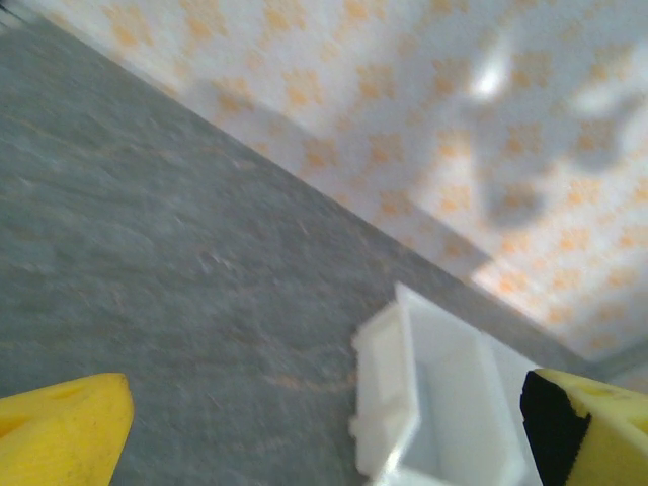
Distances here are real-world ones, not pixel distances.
Query: Judging from the image, how far is the spot at (98, 282) from the spot at (471, 153)? Answer in a sentence.
Result: The estimated distance from the spot at (471, 153) to the spot at (98, 282) is 49.1 cm.
Query: Tell me how far it is between the spot at (148, 227) and the spot at (180, 418). Answer in a sentence.
Result: The real-world distance between the spot at (148, 227) and the spot at (180, 418) is approximately 17.0 cm.
Query: Find the depth of the spot at (471, 153). Tell me briefly.
Result: The spot at (471, 153) sits 56.3 cm from the camera.
Query: Camera-to-spot at (555, 177) range? Answer in a sentence.
Result: Seen from the camera, the spot at (555, 177) lies at a depth of 58.2 cm.
Query: Quick one: depth of the spot at (180, 418)? Answer in a sentence.
Result: Relative to the camera, the spot at (180, 418) sits at a depth of 27.1 cm.
Query: Which is nearest the camera out of the spot at (212, 59) and the spot at (273, 387)? Answer in a sentence.
Result: Between the spot at (212, 59) and the spot at (273, 387), the one closer to the camera is the spot at (273, 387).
Query: Estimate how far from the lens the spot at (98, 282) is. Answer in a sentence.
Result: By my estimate, the spot at (98, 282) is 29.6 cm from the camera.
Query: For the log: distance between the spot at (555, 177) and the spot at (212, 59)? Answer in a sentence.
Result: The Euclidean distance from the spot at (555, 177) to the spot at (212, 59) measures 50.8 cm.
